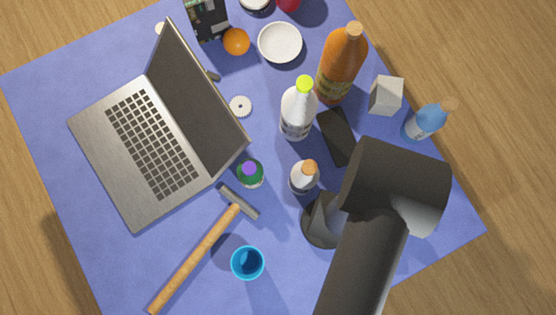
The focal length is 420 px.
Please determine how far apart the cup at (247, 262) and the bowl at (279, 42) are. (in centimetres) Answer in a sentence.

In the real scene, the cup at (247, 262) and the bowl at (279, 42) are separated by 55.6 centimeters, point to point.

what is distance of the bowl at (279, 42) to the camera
(in centimetres) Answer in a sentence.

The bowl at (279, 42) has a depth from the camera of 108.6 centimeters.

depth of the bottle at (427, 120)
(in centimetres) Answer in a sentence.

The bottle at (427, 120) lies at roughly 89.6 centimeters from the camera.

please estimate depth for the surface at (19, 146)
(in centimetres) Answer in a sentence.

Looking through the camera, the surface at (19, 146) is about 170.4 centimeters away.

How long would a straight line from the surface at (144, 86) to the bottle at (427, 120) be, in centimetres? Answer in a sentence.

Between the surface at (144, 86) and the bottle at (427, 120), the distance is 67.4 centimeters.

Distance of the cup at (247, 262) from the lens, in centimetres? Answer in a sentence.

The cup at (247, 262) lies at roughly 98.0 centimeters from the camera.

The surface at (337, 165) or the surface at (381, 203), farther from camera? Answer in a sentence.

Comparing the surface at (337, 165) with the surface at (381, 203), the object at greater depth is the surface at (337, 165).

